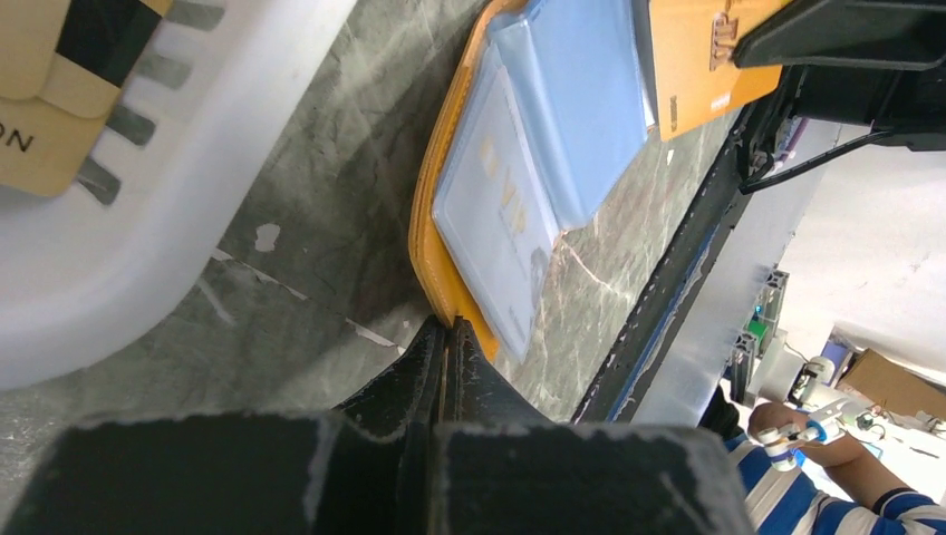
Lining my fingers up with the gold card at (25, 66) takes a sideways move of 2.1 in left.
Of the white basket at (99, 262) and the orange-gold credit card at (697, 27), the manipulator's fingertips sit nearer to the white basket.
